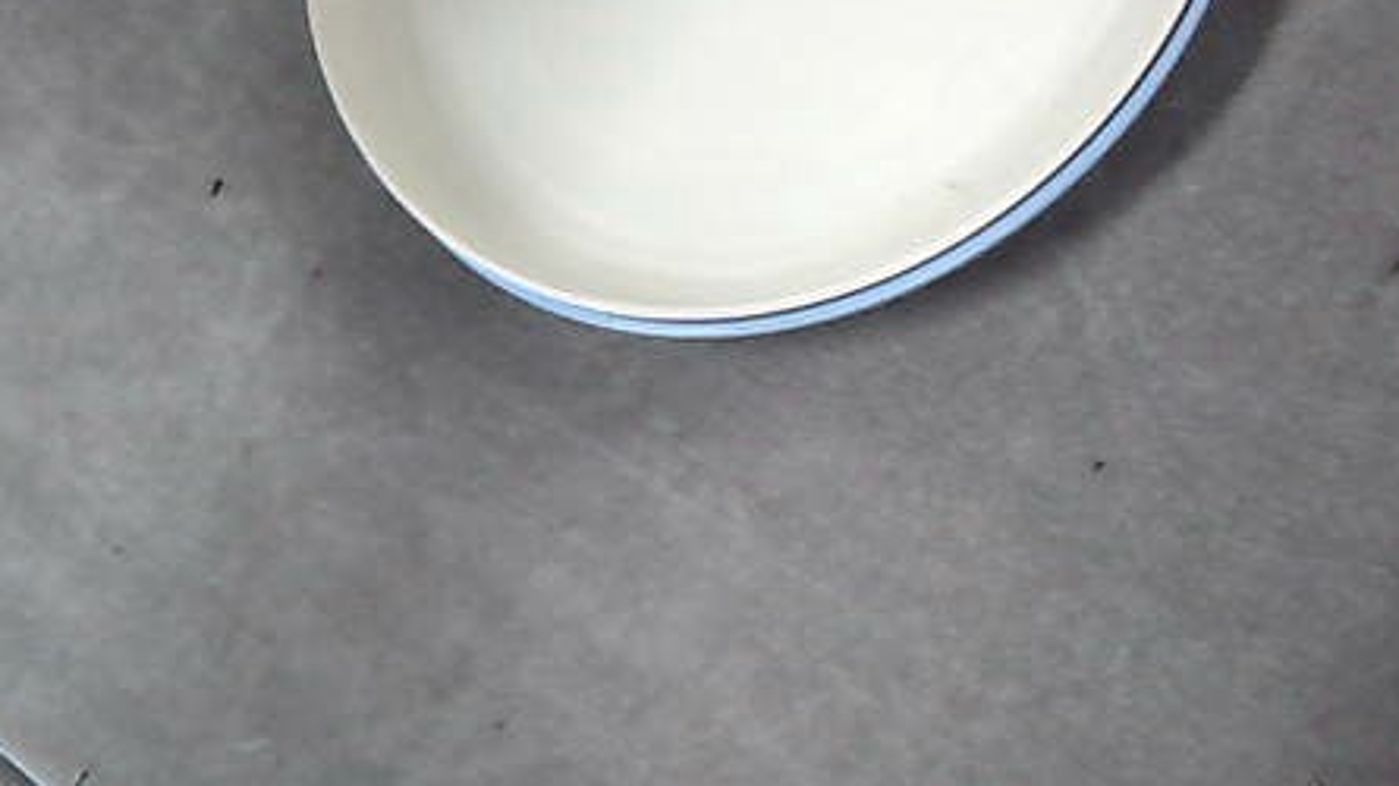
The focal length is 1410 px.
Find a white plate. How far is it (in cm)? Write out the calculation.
Location: (708, 58)
Endpoints: (322, 58), (1167, 58)
Span in the image = 1167 − 322 = 845 px
Physical span ≈ 18.8 cm
Depth = focal length × physical span / span in the image = 1410 × 18.8 / 845 = 31.4 cm
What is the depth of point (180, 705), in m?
0.35
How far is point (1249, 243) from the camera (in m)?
0.28
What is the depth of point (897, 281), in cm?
27.8
